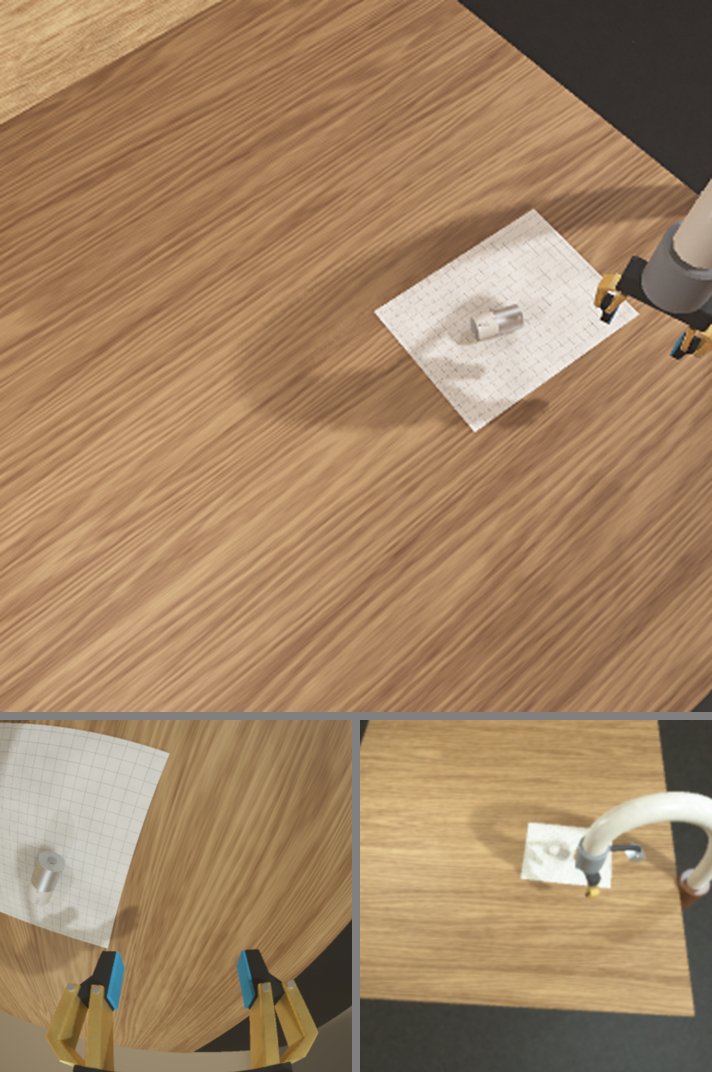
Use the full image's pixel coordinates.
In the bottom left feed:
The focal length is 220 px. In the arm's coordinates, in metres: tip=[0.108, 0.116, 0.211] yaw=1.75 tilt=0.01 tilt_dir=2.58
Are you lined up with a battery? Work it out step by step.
Battery: pixel (44, 877)
Going straight down, the gripper lands at: (178, 858)
Offset right in the picture: about -0.144 m
Offset up in the picture: about 0.003 m
Picture right, in the arm's axes = (cos(yaw), sin(yaw)) = (cos(1.75), sin(1.75)) = (-0.178, 0.984)
Picture up, in the arm's axes = (-sin(yaw), cos(yaw)) = (-0.984, -0.178)
Move = offset right * picture right + offset up * picture up = -0.144 * (-0.178, 0.984) + 0.003 * (-0.984, -0.178) = (0.023, -0.142) m
Goal = tip + move = (0.108, 0.116) + (0.023, -0.142) = (0.131, -0.026) m
Length of the move = sqrt(0.023^2 + (-0.142)^2) = 0.144 m
Lined up (within 0.02 m)? 0.144 >= 0.02, so no
